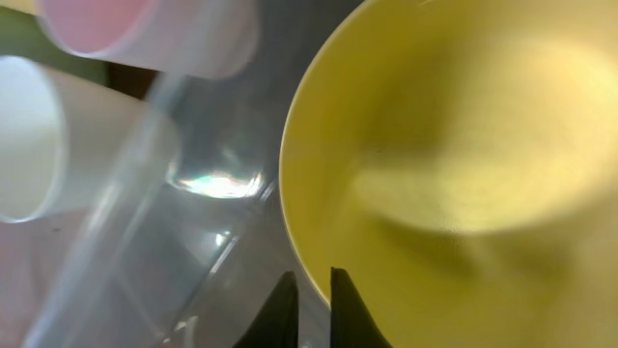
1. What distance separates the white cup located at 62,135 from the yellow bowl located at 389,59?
144 mm
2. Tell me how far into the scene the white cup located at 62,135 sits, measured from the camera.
139 mm
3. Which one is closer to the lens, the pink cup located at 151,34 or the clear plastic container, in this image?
the pink cup
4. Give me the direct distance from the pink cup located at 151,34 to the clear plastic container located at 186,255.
150 mm
